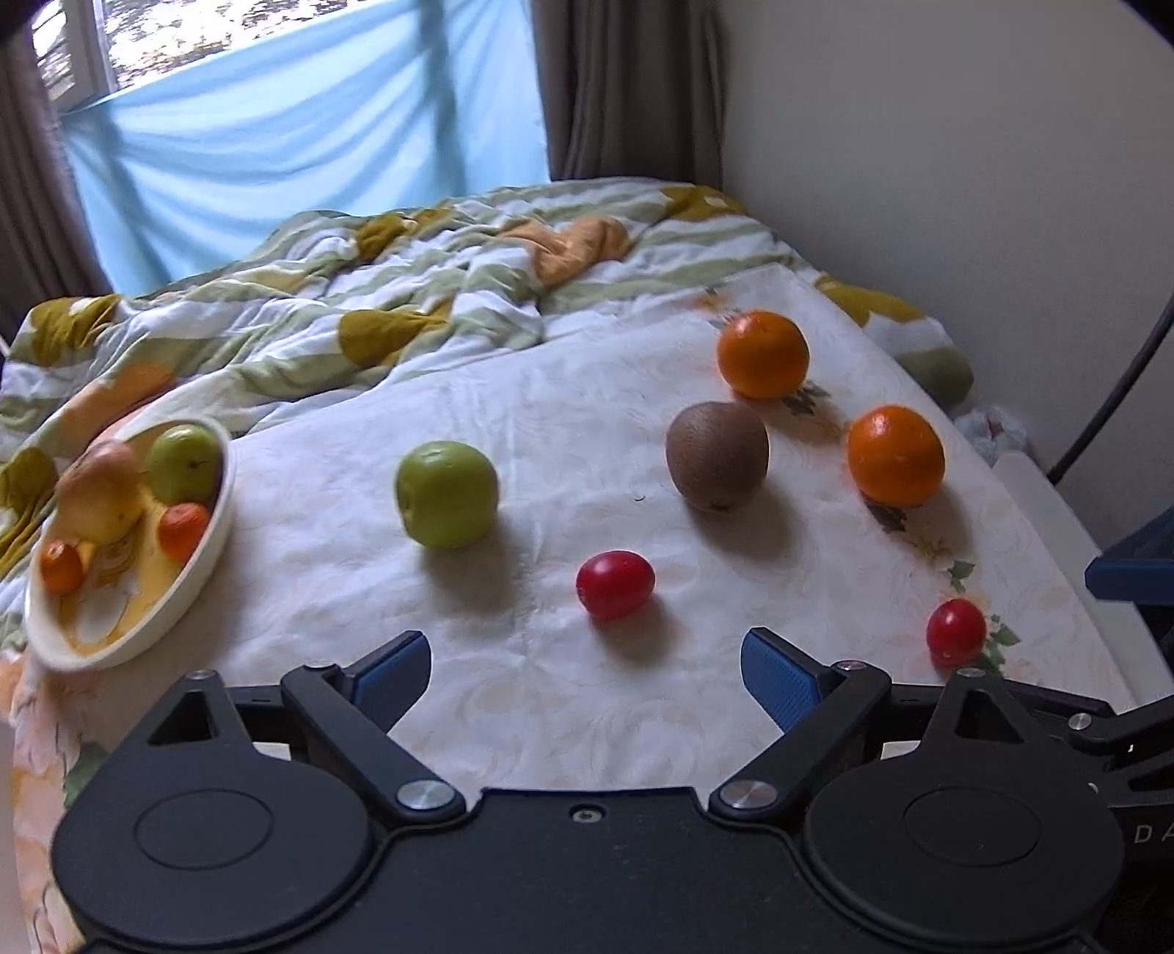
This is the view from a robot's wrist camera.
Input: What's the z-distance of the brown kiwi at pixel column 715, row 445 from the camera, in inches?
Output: approx. 9.9 in
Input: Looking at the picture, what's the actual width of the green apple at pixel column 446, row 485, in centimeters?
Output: approx. 4.8 cm
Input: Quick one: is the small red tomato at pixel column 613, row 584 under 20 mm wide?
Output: no
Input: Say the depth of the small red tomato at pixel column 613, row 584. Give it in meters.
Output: approx. 0.226 m
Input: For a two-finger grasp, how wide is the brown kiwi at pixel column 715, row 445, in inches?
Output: approx. 2.0 in
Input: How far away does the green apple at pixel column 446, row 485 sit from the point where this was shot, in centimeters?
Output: approx. 24.0 cm
